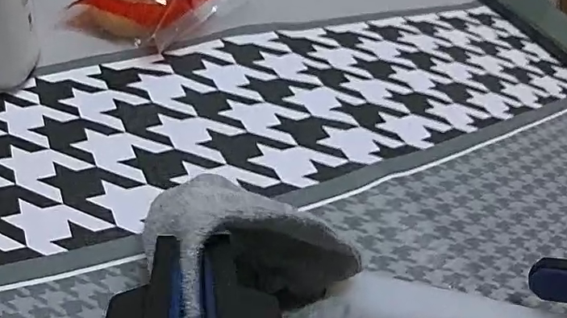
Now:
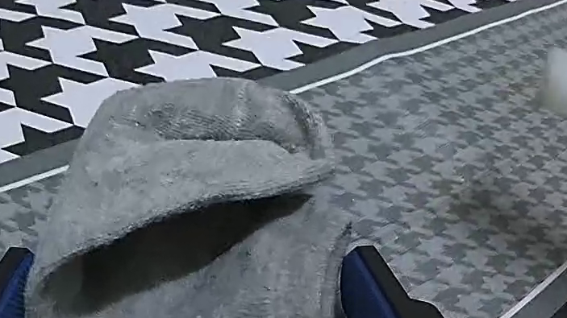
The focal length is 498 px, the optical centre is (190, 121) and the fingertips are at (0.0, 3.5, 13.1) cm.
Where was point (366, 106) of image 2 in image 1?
[370, 222]
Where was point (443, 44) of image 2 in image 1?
[440, 163]
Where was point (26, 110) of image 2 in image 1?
[72, 208]
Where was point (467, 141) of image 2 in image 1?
[455, 252]
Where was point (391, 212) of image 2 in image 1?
[387, 314]
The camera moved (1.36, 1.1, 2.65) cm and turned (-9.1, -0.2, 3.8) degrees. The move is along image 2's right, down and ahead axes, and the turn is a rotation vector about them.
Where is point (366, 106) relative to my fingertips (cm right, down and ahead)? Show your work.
Match in image 1: (370, 222)
Lens distortion: too large to triangulate
Estimated depth ≈ 17.1 cm
Right of the camera ≈ 6.3 cm
Down from the camera ≈ -0.5 cm
Offset = (right, down, depth) - fingertips = (6.3, -0.5, 17.1) - (0.0, 3.5, 13.1) = (6.3, -4.0, 4.0) cm
Between the fingers? no
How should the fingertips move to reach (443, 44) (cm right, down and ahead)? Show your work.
Match in image 1: (440, 163)
Lens distortion: too large to triangulate
Estimated depth ≈ 19.4 cm
Right of the camera ≈ 11.0 cm
Down from the camera ≈ -3.3 cm
Offset = (right, down, depth) - fingertips = (11.0, -3.3, 19.4) - (0.0, 3.5, 13.1) = (11.0, -6.8, 6.3) cm
Between the fingers? no
